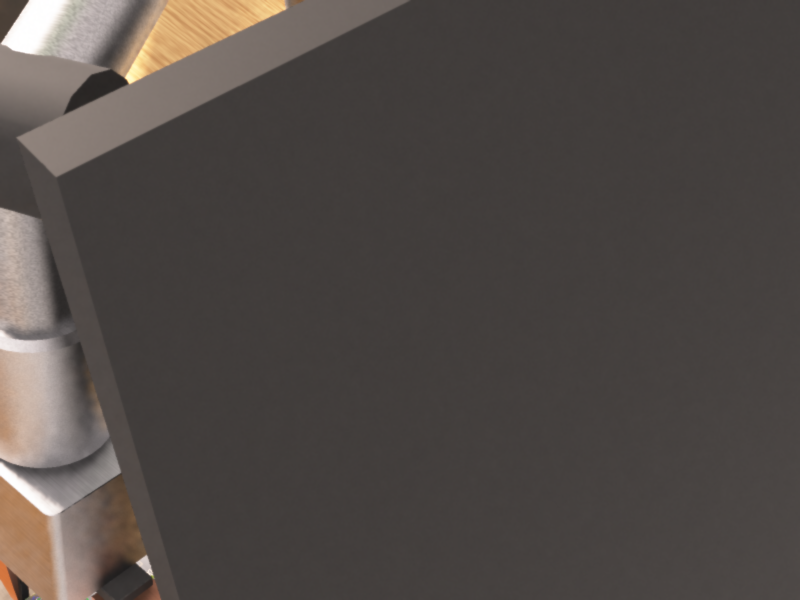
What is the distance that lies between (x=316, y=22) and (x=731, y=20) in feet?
0.682

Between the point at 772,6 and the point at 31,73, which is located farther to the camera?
the point at 772,6

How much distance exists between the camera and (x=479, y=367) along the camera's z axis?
1.646 feet

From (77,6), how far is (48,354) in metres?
0.119

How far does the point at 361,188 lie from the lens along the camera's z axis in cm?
38.2

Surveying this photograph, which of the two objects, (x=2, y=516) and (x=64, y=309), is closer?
(x=64, y=309)

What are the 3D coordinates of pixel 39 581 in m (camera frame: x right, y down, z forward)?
(-0.141, 0.110, 0.481)

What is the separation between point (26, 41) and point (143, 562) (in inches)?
11.03

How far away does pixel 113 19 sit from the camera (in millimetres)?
409

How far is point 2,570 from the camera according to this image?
1.883ft

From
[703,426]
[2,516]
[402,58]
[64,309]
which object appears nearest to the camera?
[402,58]

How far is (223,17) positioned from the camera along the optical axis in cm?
126.4

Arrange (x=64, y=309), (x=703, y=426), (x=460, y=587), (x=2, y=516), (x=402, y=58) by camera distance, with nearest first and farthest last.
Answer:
(x=402, y=58), (x=64, y=309), (x=2, y=516), (x=460, y=587), (x=703, y=426)

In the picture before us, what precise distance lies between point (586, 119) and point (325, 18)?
0.139 meters

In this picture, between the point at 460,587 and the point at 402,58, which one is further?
the point at 460,587

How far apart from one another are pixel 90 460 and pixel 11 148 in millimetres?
146

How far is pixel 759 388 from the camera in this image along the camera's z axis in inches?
30.30

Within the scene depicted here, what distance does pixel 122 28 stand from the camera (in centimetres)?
41.2

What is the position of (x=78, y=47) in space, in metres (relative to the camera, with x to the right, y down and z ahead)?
(-0.104, -0.082, 0.396)

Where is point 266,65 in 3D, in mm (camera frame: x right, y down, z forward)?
(-36, -63, 328)

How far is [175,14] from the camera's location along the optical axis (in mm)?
1269

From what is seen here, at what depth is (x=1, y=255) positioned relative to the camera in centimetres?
40.5

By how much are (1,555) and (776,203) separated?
400 millimetres
